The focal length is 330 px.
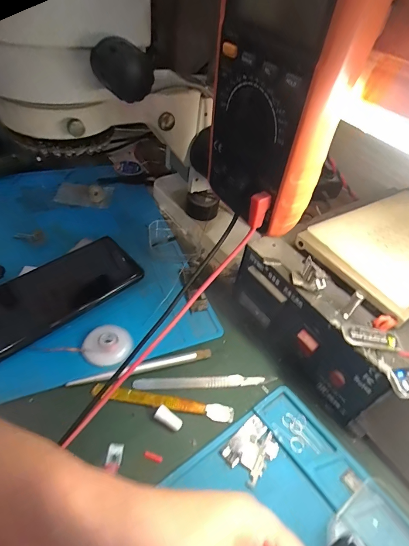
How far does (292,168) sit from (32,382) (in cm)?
26.1

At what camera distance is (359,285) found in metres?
0.27

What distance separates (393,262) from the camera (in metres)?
0.30

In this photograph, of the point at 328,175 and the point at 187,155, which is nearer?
the point at 187,155

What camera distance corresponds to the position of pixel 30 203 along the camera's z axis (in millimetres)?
441

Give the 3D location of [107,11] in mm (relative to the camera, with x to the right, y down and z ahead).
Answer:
(-60, -163, 208)

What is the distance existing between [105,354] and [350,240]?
0.25 m

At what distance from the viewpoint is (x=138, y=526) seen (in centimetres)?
15.2

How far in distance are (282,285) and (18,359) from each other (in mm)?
239

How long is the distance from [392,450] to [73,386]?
26.7cm

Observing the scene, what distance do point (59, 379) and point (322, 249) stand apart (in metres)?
0.25

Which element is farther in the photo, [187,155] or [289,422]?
[187,155]

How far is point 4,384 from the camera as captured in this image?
10.92 inches

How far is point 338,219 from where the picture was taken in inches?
12.85

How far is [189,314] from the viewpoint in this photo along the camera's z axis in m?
0.35

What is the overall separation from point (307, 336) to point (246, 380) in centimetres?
7.2

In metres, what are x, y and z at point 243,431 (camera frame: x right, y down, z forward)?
(0.032, 0.130, 0.273)

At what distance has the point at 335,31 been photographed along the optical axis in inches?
5.83

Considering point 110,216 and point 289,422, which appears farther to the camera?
point 110,216

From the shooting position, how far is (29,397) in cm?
27.4

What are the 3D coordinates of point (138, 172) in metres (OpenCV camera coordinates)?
(-0.104, -0.156, 0.521)

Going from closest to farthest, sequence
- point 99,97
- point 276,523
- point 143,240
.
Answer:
1. point 276,523
2. point 99,97
3. point 143,240

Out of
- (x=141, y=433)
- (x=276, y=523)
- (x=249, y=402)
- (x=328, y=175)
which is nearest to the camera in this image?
(x=276, y=523)
